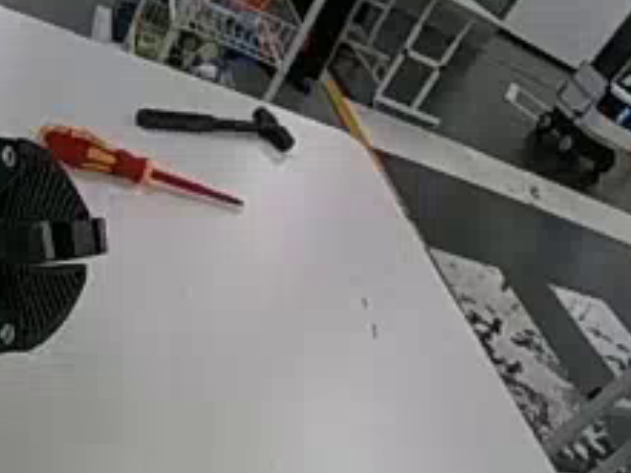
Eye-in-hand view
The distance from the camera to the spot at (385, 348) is 565mm.
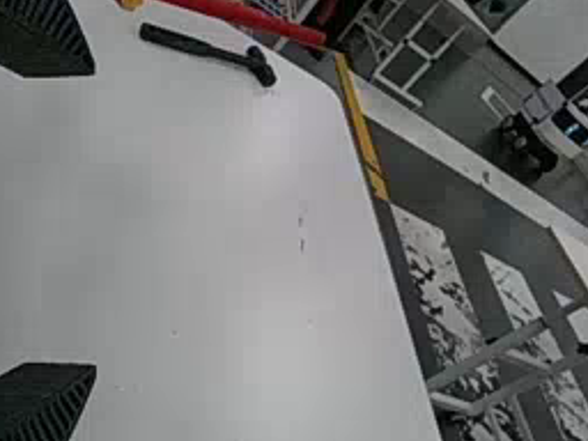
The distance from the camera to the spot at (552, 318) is 1343mm.
